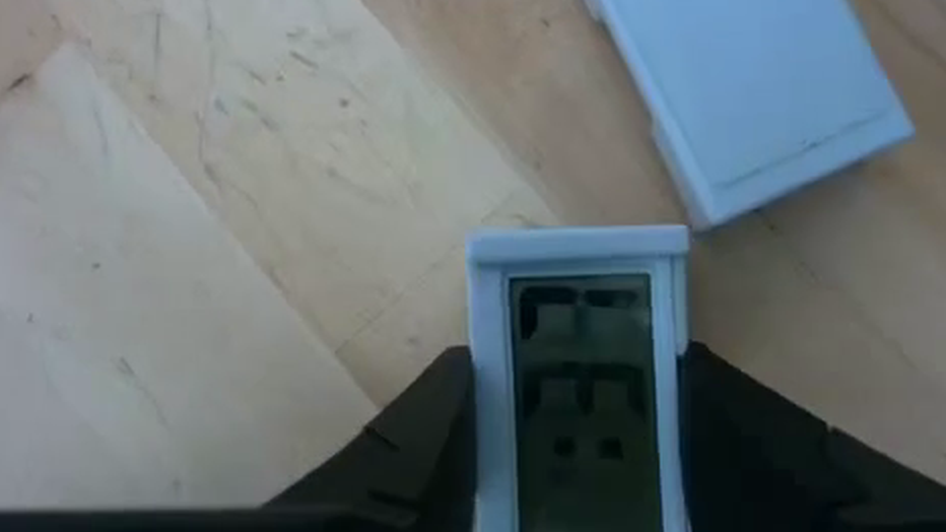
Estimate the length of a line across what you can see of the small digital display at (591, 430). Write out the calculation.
Physical size ≈ 2.1 cm
Endpoints: (517, 434), (655, 427)
Size in pixels = √((655 − 517)² + (434 − 427)²) = 138 px
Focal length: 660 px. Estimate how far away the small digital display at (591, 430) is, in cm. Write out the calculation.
Depth = focal length × physical size ÷ size in pixels = 660 × 2.1 ÷ 138 = 10.0 cm
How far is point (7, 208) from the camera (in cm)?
11.3
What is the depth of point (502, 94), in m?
0.110
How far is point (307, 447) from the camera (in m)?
0.109
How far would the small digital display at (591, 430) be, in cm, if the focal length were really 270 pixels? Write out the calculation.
Depth = focal length × physical size ÷ size in pixels = 270 × 2.1 ÷ 138 = 4.1 cm
